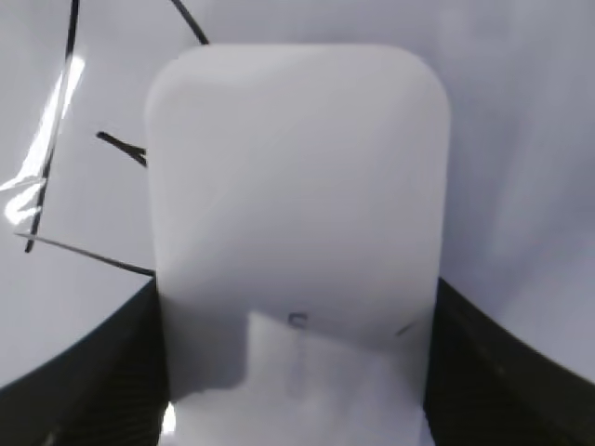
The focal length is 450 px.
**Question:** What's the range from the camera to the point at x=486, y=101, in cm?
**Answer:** Depth: 14 centimetres.

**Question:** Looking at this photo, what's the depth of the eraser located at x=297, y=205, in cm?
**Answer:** 10 centimetres.

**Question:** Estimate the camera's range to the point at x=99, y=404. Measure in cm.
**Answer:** The camera is 7 centimetres from the point at x=99, y=404.

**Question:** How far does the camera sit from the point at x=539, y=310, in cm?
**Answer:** 15 centimetres, roughly.

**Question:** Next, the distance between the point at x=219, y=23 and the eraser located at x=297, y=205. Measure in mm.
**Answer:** Roughly 73 millimetres.

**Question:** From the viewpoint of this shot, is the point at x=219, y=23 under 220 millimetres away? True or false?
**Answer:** True

